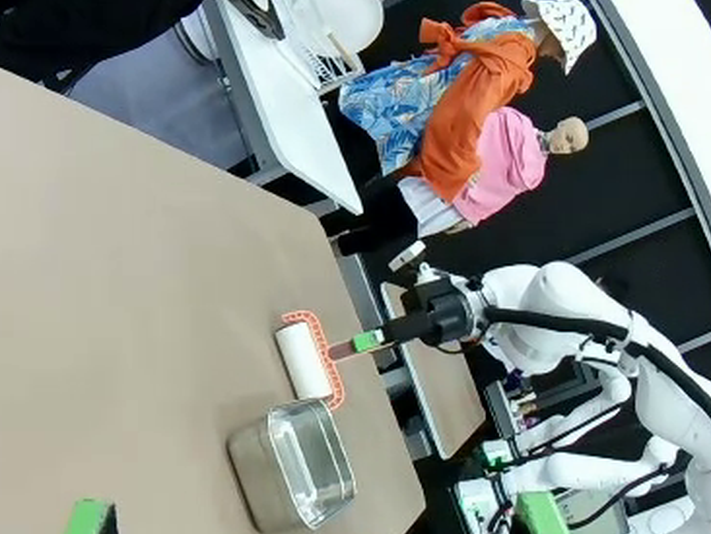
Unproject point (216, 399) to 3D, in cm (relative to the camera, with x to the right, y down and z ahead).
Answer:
(-13.9, 13.2, 68.8)

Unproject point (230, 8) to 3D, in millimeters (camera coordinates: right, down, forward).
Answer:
(-262, -561, 1441)

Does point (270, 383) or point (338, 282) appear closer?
point (270, 383)

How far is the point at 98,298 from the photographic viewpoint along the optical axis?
22.39 inches

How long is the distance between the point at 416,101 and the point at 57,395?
6.180 feet

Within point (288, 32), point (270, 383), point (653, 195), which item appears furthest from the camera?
point (653, 195)

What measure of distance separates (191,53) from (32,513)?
3365 mm

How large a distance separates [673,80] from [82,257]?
12.512 ft

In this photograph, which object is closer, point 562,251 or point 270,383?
point 270,383

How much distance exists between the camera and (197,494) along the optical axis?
58.4 cm

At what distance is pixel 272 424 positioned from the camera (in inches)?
26.07

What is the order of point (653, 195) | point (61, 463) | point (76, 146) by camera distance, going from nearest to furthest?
point (61, 463), point (76, 146), point (653, 195)

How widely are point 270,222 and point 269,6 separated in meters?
0.741

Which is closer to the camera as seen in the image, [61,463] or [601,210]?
[61,463]

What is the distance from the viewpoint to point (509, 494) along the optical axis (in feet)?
6.890

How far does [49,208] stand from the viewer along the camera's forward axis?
0.551 m

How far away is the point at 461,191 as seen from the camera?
2.184m

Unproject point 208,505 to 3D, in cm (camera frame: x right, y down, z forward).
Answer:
(-12.9, 21.2, 59.3)

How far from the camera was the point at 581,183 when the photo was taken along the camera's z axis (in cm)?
398.3

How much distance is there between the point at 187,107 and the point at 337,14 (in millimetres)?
1542

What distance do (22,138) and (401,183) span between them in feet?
5.639

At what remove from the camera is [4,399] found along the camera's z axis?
1.370 feet

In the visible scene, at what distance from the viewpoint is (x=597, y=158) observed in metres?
3.946
